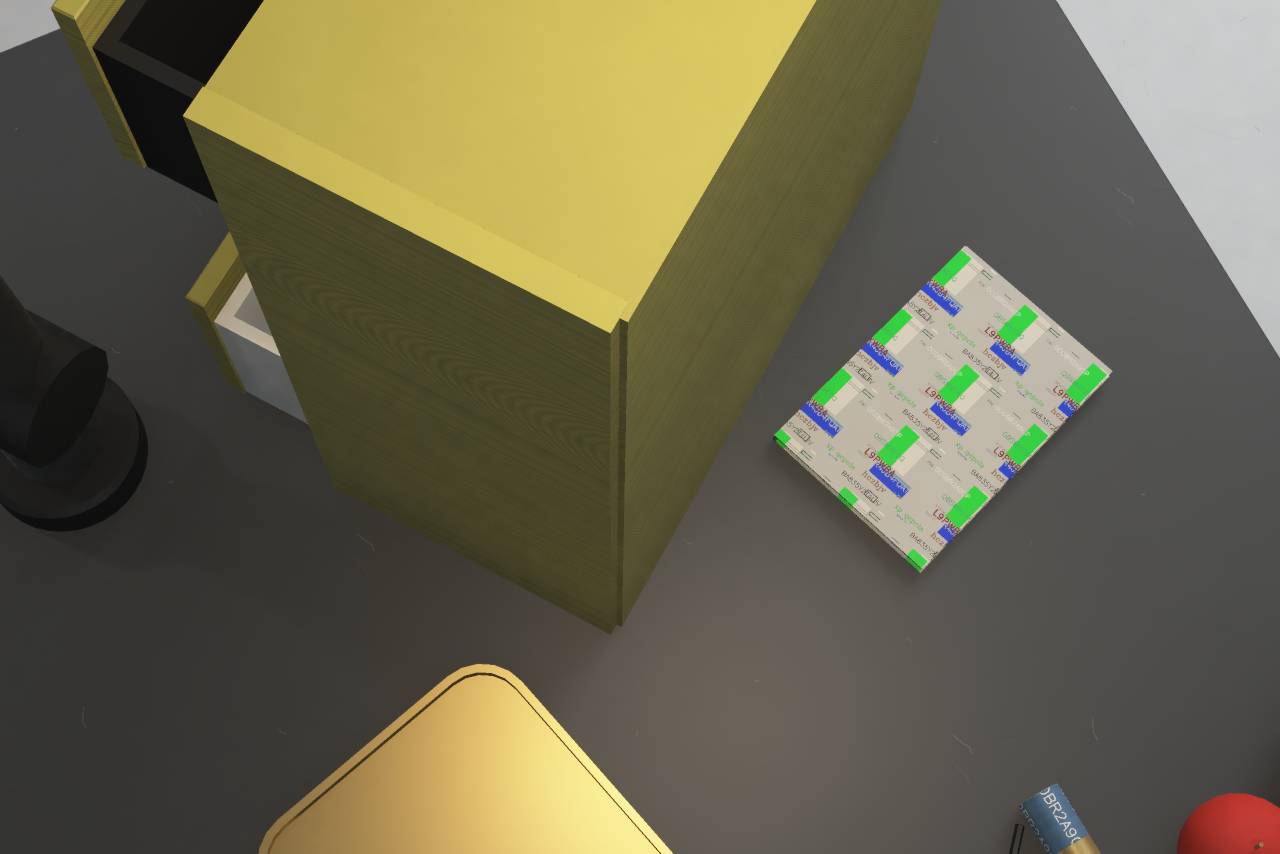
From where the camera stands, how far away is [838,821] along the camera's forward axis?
1.232 m

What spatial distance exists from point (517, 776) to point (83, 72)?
0.503 meters

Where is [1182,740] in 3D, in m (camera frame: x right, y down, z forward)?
(0.318, 0.184, 1.250)

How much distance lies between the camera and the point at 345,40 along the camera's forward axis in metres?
0.850

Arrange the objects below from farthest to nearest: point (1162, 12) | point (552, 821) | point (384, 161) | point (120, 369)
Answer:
point (1162, 12) > point (120, 369) > point (552, 821) > point (384, 161)

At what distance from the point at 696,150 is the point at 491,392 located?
0.575 feet

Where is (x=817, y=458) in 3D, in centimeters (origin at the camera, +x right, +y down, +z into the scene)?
(10.8, 1.9, 129.4)

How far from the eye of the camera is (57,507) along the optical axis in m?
1.251

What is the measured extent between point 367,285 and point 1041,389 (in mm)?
542

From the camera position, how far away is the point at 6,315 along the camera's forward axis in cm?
106.9

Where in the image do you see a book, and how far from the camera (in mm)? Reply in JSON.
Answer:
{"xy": [942, 407], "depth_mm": 1306}

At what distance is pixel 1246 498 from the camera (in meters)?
1.299

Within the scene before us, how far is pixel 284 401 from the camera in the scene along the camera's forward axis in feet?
4.173

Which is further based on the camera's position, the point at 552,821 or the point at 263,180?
the point at 552,821

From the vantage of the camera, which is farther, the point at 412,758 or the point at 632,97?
the point at 412,758

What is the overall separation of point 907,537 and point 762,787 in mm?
173

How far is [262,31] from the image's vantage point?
85.0 cm

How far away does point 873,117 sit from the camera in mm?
1219
